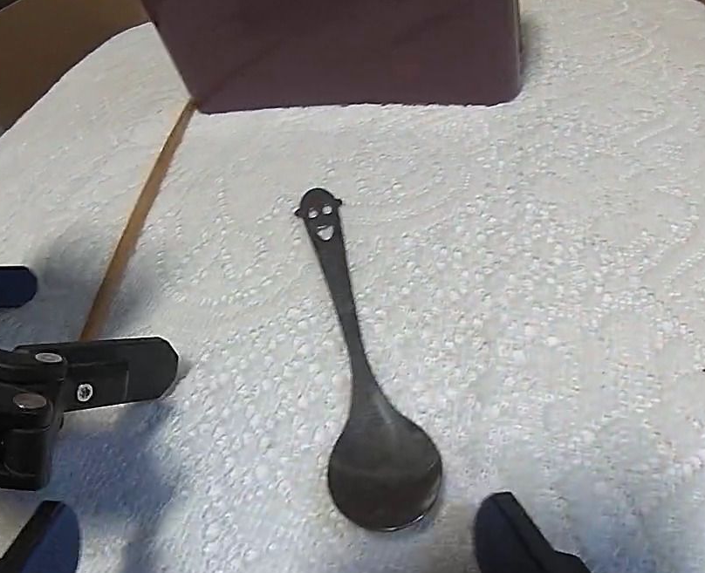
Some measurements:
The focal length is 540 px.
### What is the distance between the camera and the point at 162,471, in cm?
13.6 centimeters

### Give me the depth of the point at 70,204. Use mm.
253 millimeters

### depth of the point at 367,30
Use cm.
21.8 centimeters

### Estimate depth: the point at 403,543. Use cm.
11.2 centimeters

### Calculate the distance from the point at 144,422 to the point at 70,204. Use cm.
15.9 centimeters

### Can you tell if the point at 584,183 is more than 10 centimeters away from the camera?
yes

